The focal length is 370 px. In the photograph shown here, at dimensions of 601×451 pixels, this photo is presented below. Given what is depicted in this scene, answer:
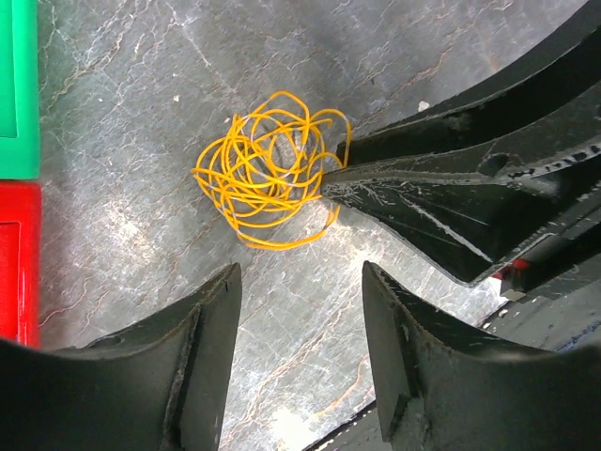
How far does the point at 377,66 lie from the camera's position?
20.1 cm

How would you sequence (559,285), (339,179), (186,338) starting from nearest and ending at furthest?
(186,338) < (559,285) < (339,179)

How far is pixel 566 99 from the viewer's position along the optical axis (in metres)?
0.12

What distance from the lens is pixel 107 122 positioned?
0.17 metres

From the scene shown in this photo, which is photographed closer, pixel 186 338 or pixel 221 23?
pixel 186 338

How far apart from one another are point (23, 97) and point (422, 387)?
0.16 m

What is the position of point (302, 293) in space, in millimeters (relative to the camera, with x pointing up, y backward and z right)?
(-39, -214, -2)

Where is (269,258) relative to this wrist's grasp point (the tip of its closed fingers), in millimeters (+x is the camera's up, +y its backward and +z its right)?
(1, -56, -18)

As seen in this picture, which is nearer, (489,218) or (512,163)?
(512,163)

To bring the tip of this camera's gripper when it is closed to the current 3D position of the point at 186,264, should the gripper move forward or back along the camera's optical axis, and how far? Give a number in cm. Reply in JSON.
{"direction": "forward", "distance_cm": 4.4}

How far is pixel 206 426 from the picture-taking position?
0.09 meters

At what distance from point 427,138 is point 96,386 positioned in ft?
0.47

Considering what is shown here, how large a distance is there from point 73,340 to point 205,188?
10.2cm

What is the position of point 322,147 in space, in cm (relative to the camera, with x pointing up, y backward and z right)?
(4.3, -20.1, 0.9)

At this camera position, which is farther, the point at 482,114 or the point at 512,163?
the point at 482,114

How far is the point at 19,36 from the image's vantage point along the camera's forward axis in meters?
0.13

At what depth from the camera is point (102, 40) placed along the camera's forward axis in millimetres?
166

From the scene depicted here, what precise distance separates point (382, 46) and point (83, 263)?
19.3cm

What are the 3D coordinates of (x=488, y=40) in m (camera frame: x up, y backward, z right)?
(0.110, -0.216, 0.108)

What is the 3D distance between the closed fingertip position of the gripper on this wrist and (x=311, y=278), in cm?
6.5

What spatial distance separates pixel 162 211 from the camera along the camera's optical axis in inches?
7.31

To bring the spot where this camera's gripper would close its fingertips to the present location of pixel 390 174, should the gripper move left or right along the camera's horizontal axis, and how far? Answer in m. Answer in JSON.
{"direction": "right", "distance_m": 0.035}

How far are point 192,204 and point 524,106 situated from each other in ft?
0.50

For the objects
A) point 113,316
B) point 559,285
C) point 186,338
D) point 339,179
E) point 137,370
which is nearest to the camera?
point 137,370

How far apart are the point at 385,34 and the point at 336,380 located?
20.5 cm

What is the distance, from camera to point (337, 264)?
8.51 inches

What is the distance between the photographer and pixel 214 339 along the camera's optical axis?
4.02 inches
